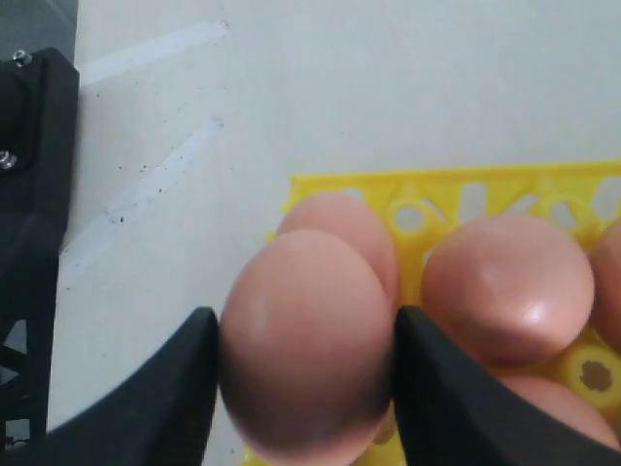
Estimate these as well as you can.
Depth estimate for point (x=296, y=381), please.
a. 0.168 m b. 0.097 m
b
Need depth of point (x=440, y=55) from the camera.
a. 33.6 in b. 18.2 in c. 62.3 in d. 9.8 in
d
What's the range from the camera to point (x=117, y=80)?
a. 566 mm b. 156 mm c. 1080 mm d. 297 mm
d
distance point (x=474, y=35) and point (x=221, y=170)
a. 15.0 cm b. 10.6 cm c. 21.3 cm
a
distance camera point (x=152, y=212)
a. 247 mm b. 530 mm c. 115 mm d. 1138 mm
a
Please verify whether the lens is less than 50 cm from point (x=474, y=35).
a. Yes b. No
a
